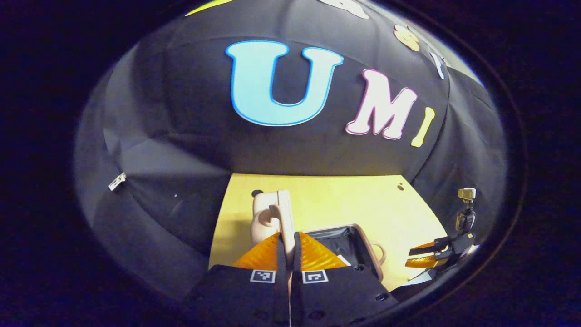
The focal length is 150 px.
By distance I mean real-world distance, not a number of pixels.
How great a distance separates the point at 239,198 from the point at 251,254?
51.7cm

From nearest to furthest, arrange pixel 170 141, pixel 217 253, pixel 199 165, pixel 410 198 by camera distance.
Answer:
pixel 217 253
pixel 170 141
pixel 199 165
pixel 410 198

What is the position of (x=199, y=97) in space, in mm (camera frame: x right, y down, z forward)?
(-274, -228, 319)

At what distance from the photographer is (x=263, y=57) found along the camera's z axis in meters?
0.266

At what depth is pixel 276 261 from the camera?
0.267 feet

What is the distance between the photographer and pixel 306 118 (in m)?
0.433

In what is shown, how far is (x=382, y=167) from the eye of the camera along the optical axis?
0.726 meters

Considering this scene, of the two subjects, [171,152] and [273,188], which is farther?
[273,188]

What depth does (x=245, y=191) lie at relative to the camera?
23.58 inches

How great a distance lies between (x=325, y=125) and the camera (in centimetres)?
47.3

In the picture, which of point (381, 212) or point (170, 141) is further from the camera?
point (381, 212)

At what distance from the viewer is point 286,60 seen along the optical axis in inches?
11.42

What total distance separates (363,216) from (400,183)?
487 millimetres

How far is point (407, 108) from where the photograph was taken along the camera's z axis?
0.449m

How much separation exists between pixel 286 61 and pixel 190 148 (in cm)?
46.9

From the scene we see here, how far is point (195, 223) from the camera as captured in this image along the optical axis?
1.714 ft

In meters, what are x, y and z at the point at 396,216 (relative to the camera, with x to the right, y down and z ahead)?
(0.494, 0.273, 0.542)

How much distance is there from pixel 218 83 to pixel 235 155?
0.322 m

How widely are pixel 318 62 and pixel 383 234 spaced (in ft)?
2.374

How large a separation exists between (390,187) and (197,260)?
111.2cm

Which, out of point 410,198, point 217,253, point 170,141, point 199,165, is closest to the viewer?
point 217,253

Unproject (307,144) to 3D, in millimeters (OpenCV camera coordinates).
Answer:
(49, -92, 536)

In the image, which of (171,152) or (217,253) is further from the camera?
(171,152)
